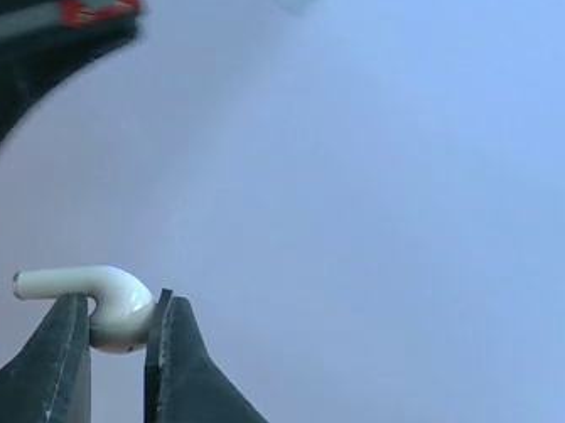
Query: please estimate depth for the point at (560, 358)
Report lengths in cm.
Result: 56.7
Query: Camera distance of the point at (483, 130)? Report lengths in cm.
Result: 59.4
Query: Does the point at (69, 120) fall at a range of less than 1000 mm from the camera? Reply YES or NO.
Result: YES
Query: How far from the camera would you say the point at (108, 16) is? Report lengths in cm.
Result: 18.1
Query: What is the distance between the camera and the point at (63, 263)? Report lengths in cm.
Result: 67.2
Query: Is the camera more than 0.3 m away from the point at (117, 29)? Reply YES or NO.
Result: NO
